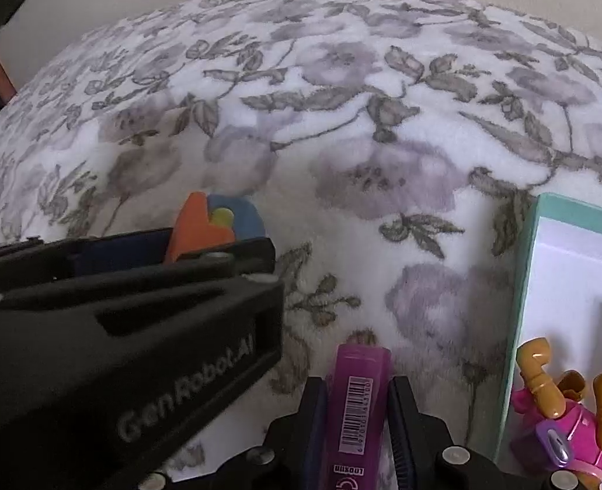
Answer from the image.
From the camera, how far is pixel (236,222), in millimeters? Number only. 152
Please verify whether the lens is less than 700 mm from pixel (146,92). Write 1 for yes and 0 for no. 1
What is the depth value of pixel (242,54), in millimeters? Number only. 279
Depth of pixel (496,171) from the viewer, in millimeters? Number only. 159
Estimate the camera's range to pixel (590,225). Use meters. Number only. 0.112
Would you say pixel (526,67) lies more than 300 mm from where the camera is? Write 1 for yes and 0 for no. 0
